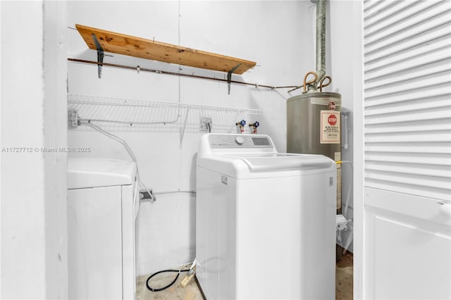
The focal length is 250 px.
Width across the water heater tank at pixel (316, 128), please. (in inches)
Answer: Just about 20.5 inches.
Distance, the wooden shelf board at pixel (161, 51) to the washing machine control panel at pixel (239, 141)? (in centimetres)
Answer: I get 100.6 centimetres.
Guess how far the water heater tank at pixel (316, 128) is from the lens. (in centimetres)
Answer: That's 226.4 centimetres.
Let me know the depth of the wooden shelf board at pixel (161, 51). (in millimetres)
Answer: Depth: 2078 millimetres.
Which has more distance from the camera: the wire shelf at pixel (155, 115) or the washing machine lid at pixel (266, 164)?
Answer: The wire shelf is further.
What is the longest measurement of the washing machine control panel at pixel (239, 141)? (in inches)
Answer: 21.7 inches end to end.
